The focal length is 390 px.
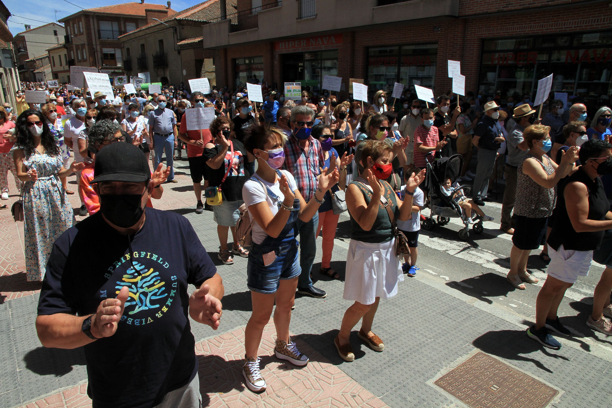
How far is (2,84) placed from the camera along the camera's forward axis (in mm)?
22531

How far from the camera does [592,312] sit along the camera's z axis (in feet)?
13.8

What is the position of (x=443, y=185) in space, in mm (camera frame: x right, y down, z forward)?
(2203, -302, 6254)

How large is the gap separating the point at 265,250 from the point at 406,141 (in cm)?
226

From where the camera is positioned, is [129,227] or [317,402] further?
[317,402]

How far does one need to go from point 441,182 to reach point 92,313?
5.69m

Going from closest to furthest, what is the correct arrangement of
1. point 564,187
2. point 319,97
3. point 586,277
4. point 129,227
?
point 129,227 < point 564,187 < point 586,277 < point 319,97

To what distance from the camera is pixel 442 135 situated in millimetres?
9992

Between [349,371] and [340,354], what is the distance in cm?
18

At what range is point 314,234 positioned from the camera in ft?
13.7

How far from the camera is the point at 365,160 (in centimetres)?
305

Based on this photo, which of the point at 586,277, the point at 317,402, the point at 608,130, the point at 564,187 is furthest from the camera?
the point at 608,130

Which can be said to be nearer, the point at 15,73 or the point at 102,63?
the point at 15,73

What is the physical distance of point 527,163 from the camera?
420 centimetres

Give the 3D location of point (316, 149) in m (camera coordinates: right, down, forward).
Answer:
(0.12, -0.60, 4.32)

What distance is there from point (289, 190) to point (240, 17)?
2743 cm

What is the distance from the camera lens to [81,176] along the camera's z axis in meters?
3.75

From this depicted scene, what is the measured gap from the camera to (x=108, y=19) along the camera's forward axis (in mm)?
55844

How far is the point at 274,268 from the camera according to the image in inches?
112

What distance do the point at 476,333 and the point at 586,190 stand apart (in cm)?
161

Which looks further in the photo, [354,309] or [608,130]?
[608,130]

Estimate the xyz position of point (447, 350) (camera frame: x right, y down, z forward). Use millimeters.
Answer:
(1253, 1301, 3467)

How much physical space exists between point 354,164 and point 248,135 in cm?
380
